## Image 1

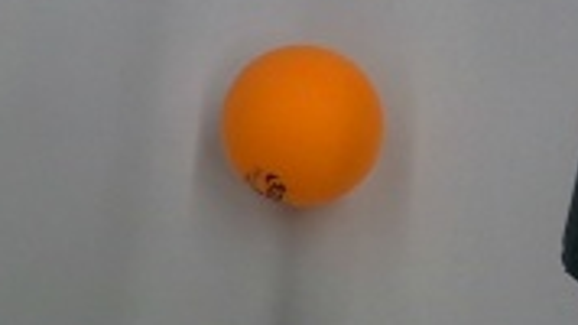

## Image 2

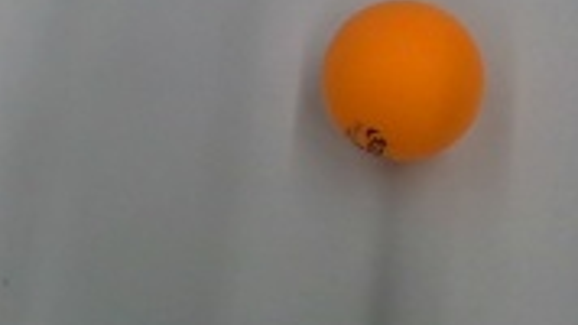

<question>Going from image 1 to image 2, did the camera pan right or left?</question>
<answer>Left.</answer>
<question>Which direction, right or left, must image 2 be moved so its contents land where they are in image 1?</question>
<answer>Left.</answer>
